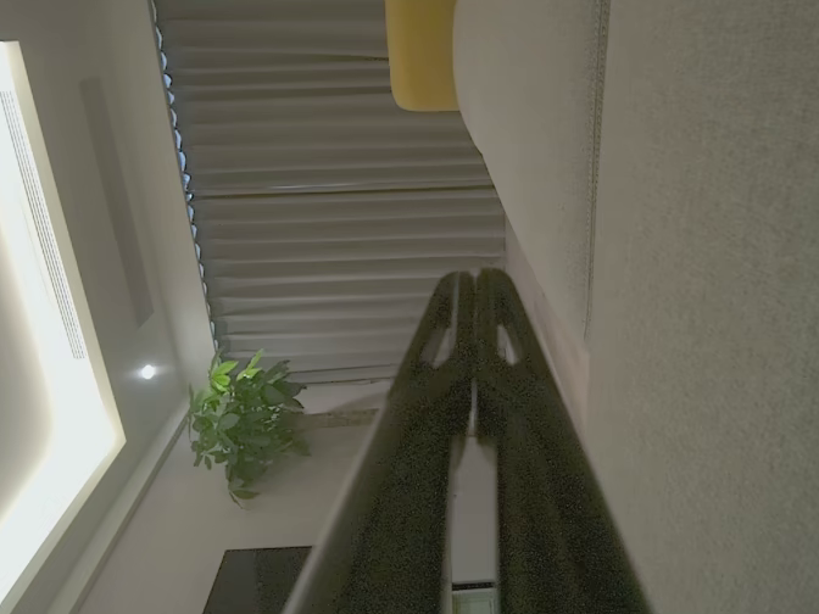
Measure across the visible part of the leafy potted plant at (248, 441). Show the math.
True span ≈ 75.5 cm
Endpoints: (241, 361), (254, 493)
Span in the image = √((254 - 241)² + (493 - 361)²) = 133 px
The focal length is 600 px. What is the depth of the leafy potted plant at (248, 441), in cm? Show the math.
Distance from the camera = focal length · true span / span in the image = 600 · 75.5 / 133 = 340.6 cm
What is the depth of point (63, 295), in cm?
298.0
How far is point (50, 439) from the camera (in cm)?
294.4
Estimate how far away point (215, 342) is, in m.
4.16
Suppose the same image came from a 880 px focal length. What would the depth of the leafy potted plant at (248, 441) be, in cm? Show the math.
Distance from the camera = focal length · true span / span in the image = 880 · 75.5 / 133 = 499.5 cm
